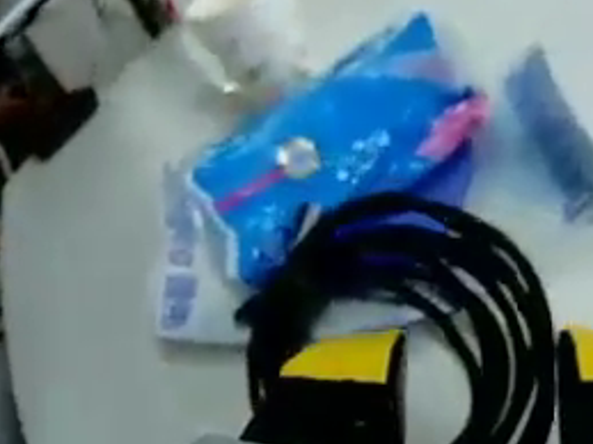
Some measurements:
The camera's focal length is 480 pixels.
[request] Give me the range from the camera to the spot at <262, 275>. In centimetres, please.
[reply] 20.2 cm
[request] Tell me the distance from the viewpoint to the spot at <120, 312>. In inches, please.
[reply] 10.4 in
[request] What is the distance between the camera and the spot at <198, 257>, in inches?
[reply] 9.2 in
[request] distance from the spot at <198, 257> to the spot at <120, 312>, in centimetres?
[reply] 7.2 cm
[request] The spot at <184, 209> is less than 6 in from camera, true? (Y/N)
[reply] N
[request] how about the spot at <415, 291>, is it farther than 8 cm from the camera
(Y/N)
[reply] Y
